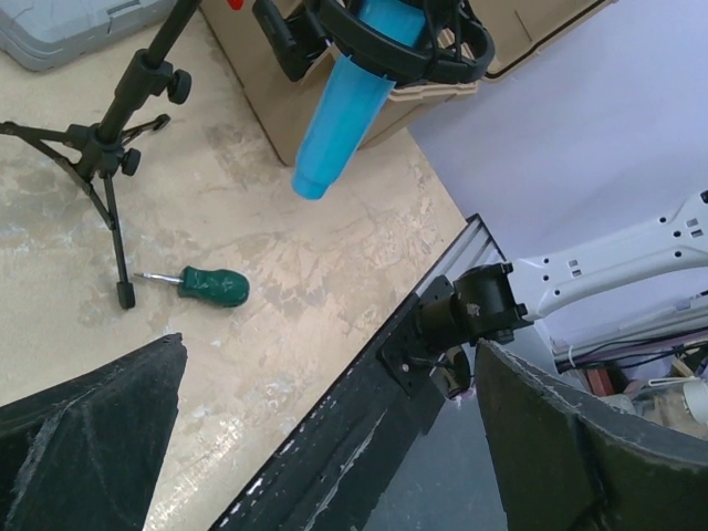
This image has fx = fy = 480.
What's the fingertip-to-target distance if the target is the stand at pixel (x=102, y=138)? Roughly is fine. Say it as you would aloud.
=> twenty-eight centimetres
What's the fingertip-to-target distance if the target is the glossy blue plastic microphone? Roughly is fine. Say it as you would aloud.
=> fifteen centimetres
